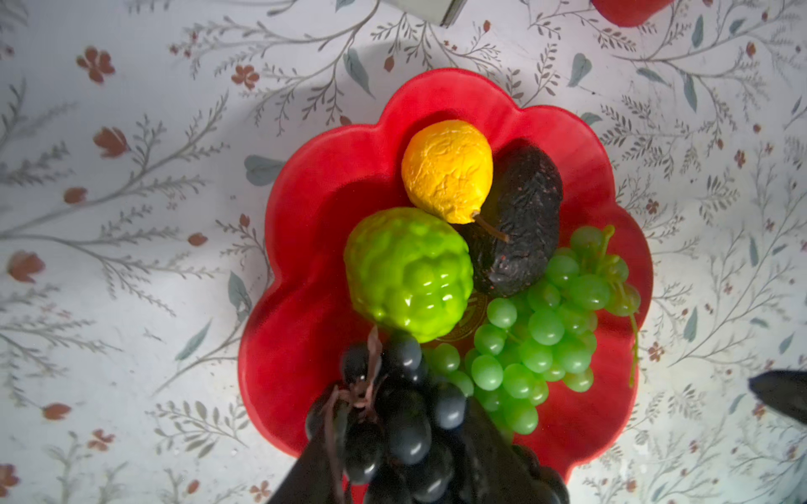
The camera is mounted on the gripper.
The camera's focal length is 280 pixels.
Let's figure out how wide the lime-green knobbly ball @ column 407, row 259 is. (in cm) Number only.
6.7
If you measured straight from the red scalloped fruit bowl @ column 337, row 182 to the lime-green knobbly ball @ column 407, row 259 with a ruler, what would you get in cm? Number only.
6.1
Depth reading at the red scalloped fruit bowl @ column 337, row 182 in cm? Number only.
15.6
What distance separates the lime-green knobbly ball @ column 407, row 259 from the camera in cm? Number only.
12.8
